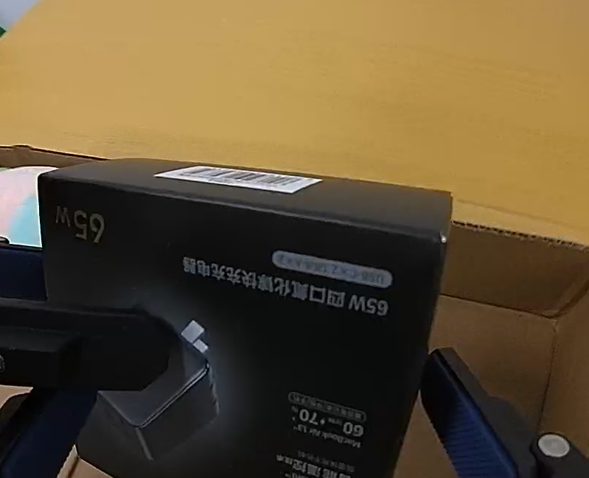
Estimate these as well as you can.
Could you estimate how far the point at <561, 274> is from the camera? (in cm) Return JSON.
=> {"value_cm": 20.3}
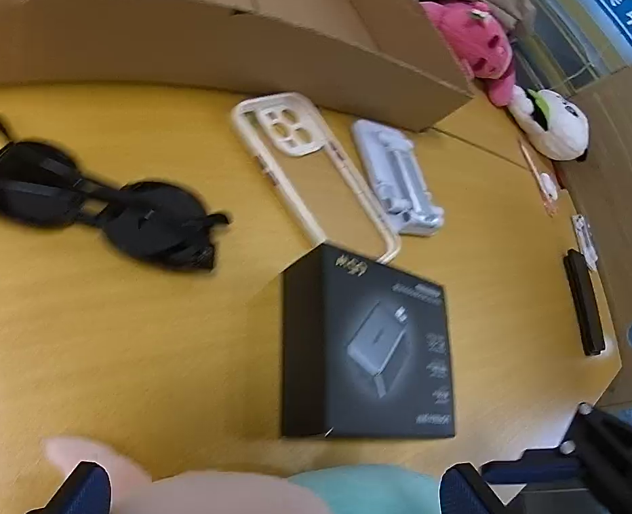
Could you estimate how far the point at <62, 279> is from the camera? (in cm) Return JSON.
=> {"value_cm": 17.8}
